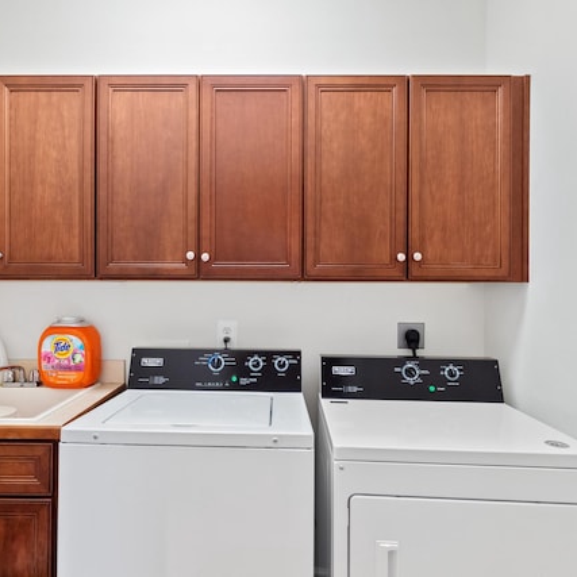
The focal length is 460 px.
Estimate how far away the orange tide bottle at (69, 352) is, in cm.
191.7
